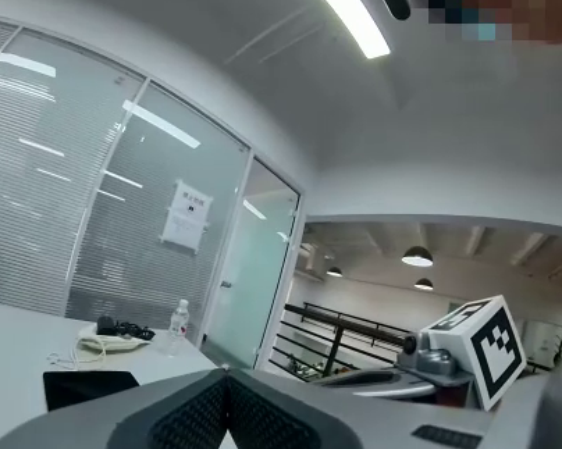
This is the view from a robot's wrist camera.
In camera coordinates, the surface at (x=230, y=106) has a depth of 1.92 m.
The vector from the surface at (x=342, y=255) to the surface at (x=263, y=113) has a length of 3.40 m.
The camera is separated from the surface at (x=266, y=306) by 2.24 m.
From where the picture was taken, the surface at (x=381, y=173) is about 2.39 m away.
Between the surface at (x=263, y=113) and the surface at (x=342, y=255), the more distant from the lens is the surface at (x=342, y=255).
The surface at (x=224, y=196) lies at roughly 1.81 m from the camera.
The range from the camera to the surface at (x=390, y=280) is 3.98 m.
